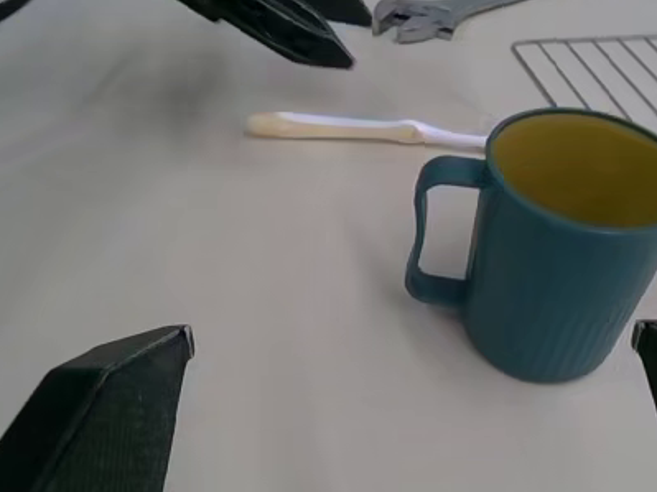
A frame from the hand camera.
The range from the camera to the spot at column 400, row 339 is 12.1 inches.
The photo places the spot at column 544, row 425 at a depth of 10.6 inches.
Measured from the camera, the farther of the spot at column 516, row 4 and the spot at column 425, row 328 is the spot at column 516, row 4.
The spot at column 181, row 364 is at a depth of 4.1 inches.
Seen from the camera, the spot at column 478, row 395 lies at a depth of 11.1 inches.
